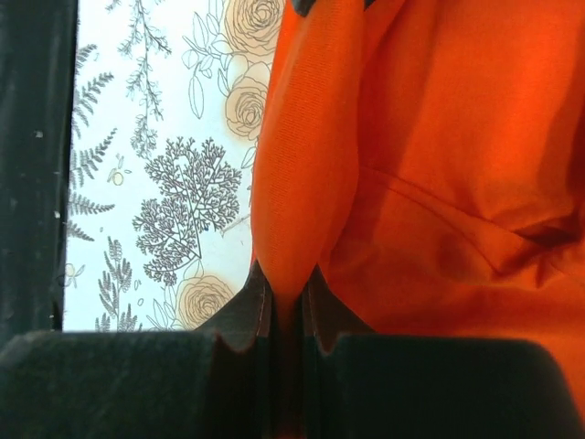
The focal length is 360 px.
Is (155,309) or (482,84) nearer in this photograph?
(482,84)

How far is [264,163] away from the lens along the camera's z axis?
0.369 ft

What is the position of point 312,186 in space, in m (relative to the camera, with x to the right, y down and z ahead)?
(0.006, -0.011, 0.110)

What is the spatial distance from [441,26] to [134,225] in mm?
178

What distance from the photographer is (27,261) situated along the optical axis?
24.0 cm

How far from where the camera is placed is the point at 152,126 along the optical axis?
0.622 feet

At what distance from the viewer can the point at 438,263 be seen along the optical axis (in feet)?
0.481

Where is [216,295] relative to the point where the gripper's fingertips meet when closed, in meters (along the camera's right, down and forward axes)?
(-0.039, 0.019, 0.040)

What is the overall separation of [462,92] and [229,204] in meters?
0.113

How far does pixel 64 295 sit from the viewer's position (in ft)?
0.760

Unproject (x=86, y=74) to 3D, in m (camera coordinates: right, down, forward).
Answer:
(-0.117, -0.084, 0.201)

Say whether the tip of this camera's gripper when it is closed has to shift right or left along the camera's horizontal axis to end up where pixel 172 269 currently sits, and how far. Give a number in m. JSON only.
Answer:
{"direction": "left", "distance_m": 0.065}

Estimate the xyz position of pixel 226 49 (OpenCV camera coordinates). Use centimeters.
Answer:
(-3.2, -8.2, 16.9)

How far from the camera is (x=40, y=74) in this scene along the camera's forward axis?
0.703 feet

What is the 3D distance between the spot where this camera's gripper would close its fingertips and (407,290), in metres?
0.051

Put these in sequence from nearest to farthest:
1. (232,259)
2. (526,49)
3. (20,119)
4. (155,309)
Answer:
(526,49) → (232,259) → (155,309) → (20,119)

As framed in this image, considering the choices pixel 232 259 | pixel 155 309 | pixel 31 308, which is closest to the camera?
pixel 232 259

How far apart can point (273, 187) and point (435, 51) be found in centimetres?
8.6

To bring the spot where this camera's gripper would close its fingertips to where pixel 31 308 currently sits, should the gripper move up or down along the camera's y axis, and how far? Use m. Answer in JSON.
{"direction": "down", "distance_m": 0.040}

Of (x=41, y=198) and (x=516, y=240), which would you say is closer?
(x=516, y=240)

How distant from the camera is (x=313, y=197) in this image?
4.37 inches

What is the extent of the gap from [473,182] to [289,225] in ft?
0.253

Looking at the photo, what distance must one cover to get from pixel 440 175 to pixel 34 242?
0.250 m

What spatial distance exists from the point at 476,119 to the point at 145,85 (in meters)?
0.160

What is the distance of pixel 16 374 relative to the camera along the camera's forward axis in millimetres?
32

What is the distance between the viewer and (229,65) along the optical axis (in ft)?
0.556

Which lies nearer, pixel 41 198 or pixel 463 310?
pixel 463 310
